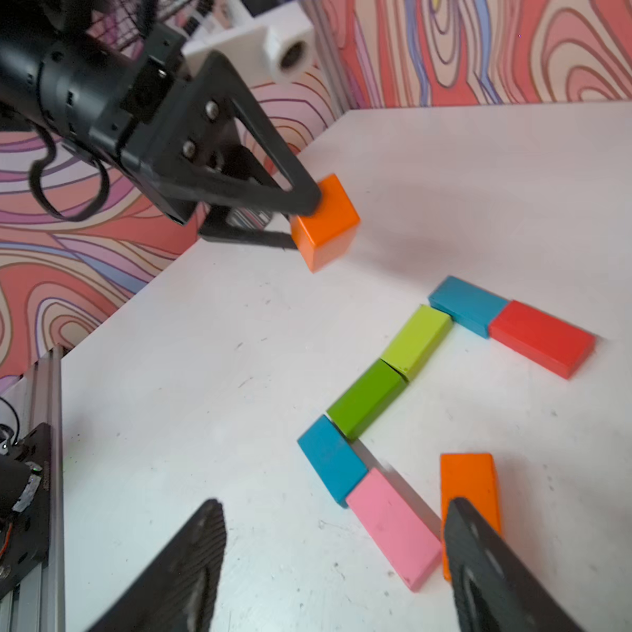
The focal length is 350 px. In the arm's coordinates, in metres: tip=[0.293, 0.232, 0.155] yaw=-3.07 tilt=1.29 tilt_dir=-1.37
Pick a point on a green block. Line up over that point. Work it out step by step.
Green block: at (378, 387)
Spot straight below the gripper: (445, 612)
Gap right in the picture: about -0.024 m
Gap up in the picture: about 0.130 m
Picture right, in the arm's axes = (cos(yaw), sin(yaw)) = (cos(-3.07), sin(-3.07)) = (-0.997, -0.072)
Picture up, in the arm's axes = (-sin(yaw), cos(yaw)) = (0.072, -0.997)
Move = gap right * picture right + gap up * picture up = -0.024 * (-0.997, -0.072) + 0.130 * (0.072, -0.997) = (0.033, -0.128) m
Target = tip + move = (0.293, 0.232) + (0.033, -0.128) = (0.326, 0.104) m
Distance to move = sqrt(0.033^2 + (-0.128)^2) = 0.132 m
Lined up already (within 0.02 m)? 0.132 >= 0.02, so no
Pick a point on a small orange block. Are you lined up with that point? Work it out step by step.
Small orange block: at (325, 231)
Spot straight below the gripper: (445, 612)
Gap right in the picture: about -0.011 m
Gap up in the picture: about 0.139 m
Picture right, in the arm's axes = (cos(yaw), sin(yaw)) = (cos(-3.07), sin(-3.07)) = (-0.997, -0.072)
Picture up, in the arm's axes = (-sin(yaw), cos(yaw)) = (0.072, -0.997)
Move = gap right * picture right + gap up * picture up = -0.011 * (-0.997, -0.072) + 0.139 * (0.072, -0.997) = (0.021, -0.138) m
Target = tip + move = (0.293, 0.232) + (0.021, -0.138) = (0.314, 0.094) m
Distance to move = sqrt(0.021^2 + (-0.138)^2) = 0.140 m
Lined up (within 0.02 m)? 0.140 >= 0.02, so no
